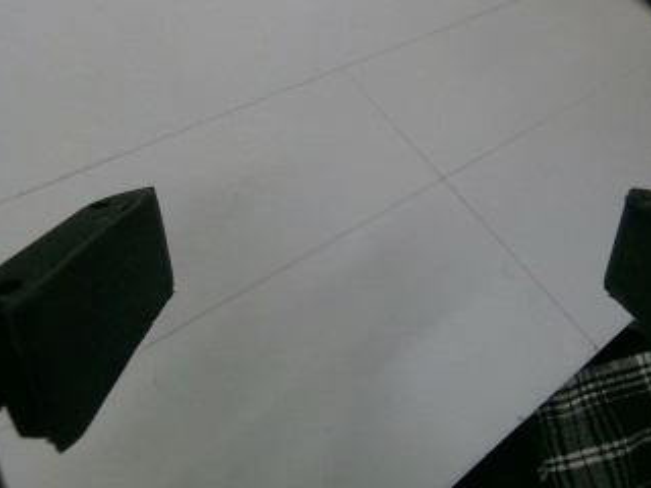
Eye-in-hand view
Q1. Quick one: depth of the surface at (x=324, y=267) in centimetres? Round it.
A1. 20 cm

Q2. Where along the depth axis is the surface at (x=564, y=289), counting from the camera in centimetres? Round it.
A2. 20 cm

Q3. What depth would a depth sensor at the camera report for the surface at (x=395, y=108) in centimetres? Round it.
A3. 25 cm

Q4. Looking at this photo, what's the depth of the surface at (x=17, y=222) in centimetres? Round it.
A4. 20 cm

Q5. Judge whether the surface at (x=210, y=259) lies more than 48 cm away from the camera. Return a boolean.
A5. false

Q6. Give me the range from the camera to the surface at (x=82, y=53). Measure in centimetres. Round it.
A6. 25 cm

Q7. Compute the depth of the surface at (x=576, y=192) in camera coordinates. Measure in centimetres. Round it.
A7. 23 cm

